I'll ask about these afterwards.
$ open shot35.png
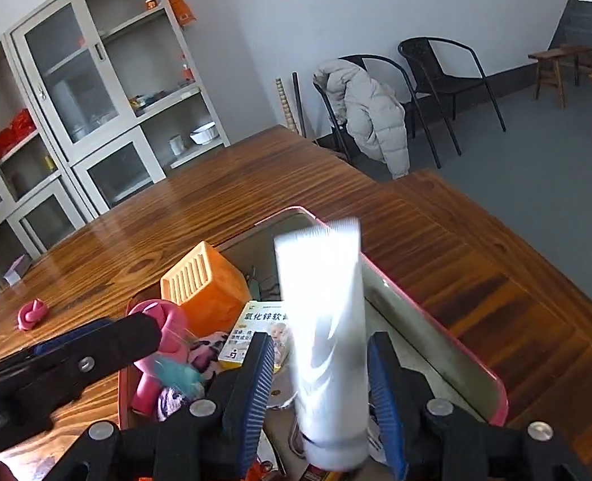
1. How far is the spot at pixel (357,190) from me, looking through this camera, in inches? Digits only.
16.3
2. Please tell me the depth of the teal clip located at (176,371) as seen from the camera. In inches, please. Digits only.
7.0
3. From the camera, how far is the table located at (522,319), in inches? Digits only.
7.3
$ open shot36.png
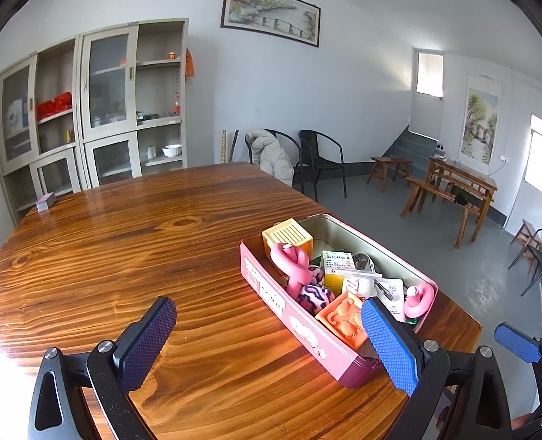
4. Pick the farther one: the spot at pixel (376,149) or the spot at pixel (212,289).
spot at pixel (376,149)
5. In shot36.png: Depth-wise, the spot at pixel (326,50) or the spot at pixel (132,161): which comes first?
spot at pixel (132,161)
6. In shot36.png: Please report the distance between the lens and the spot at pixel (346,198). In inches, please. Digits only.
101.0
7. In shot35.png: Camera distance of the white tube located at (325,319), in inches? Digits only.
4.3
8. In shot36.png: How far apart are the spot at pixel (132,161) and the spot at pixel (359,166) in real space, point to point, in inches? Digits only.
119.1
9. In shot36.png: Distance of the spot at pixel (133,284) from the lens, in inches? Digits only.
10.6
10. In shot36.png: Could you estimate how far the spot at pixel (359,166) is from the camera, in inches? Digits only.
126.3
